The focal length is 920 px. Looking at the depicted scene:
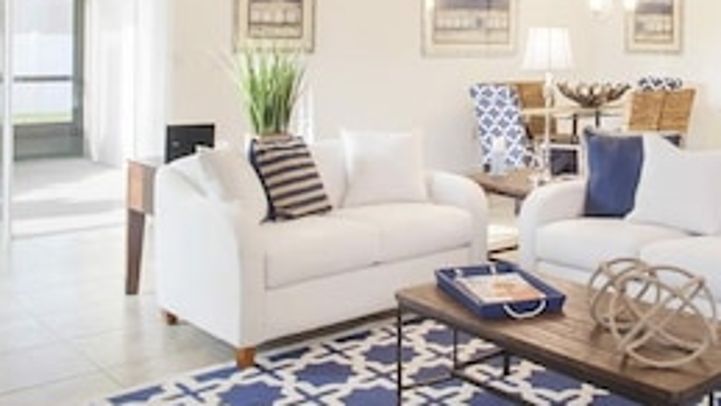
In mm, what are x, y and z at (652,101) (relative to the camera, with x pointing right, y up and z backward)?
(2528, 876, -7688)

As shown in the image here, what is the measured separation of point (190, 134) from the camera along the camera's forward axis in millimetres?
5500

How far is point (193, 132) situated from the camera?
550cm

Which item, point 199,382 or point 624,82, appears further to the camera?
point 624,82

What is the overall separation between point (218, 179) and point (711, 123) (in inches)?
222

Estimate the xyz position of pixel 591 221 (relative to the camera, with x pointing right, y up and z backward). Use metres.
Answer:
(1.11, -0.09, -4.33)

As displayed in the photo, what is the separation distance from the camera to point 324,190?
4.51 m

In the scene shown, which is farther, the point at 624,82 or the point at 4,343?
the point at 624,82

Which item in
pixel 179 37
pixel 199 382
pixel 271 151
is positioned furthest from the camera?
pixel 179 37

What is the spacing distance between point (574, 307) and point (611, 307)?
34 centimetres

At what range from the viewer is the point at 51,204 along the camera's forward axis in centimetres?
685

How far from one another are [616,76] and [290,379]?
6.29 meters

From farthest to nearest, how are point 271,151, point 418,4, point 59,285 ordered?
point 418,4 → point 59,285 → point 271,151

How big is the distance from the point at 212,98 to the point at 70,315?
2.45 m

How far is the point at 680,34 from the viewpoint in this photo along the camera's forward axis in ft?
27.3

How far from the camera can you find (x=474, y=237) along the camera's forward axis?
4.65 m

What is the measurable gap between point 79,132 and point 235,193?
3100 mm

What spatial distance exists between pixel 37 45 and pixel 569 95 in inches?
158

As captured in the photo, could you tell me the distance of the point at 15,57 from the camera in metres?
6.29

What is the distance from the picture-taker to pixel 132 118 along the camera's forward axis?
676cm

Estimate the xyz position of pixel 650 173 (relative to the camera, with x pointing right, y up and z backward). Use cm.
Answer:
(136, 14, -421)

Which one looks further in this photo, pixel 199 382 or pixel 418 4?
pixel 418 4

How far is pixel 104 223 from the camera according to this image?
6.85 meters
